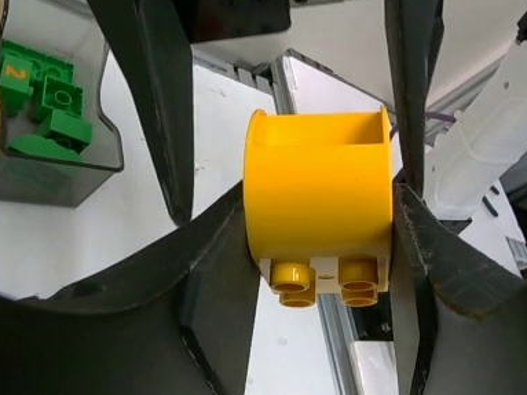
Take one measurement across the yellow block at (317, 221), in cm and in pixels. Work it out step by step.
Actual size ≈ 4.4 cm
Edges: (317, 114), (317, 292)
Size in pixels = 292 - 114 = 178 px
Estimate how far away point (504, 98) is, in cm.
43.0
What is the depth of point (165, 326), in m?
0.07
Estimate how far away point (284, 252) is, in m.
0.12
